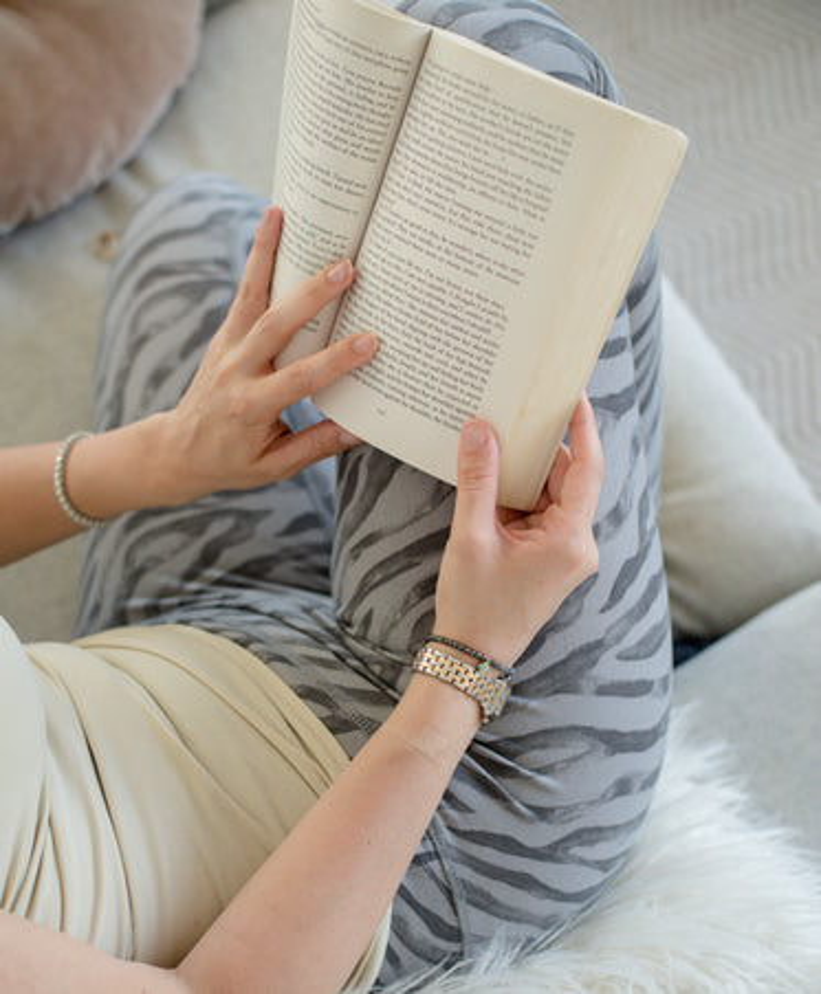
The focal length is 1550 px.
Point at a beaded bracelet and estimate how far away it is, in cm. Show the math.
Position in the image: (62, 484)
Endpoints: (67, 438), (78, 524)
Span in pixels = √((78 - 67)² + (524 - 438)²) = 87 px
Actual span ≈ 5.2 cm
Distance = focal length × actual span / span in pixels = 1550 × 5.2 / 87 = 92.6 cm
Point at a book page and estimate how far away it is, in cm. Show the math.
Position in the image: (494, 260)
Endpoints: (436, 471), (546, 80)
Span in pixels = √((546 - 436)² + (471 - 80)²) = 406 px
Actual span ≈ 19.3 cm
Distance = focal length × actual span / span in pixels = 1550 × 19.3 / 406 = 73.7 cm
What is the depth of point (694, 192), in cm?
137.4
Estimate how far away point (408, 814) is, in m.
0.74
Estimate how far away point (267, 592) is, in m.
0.97
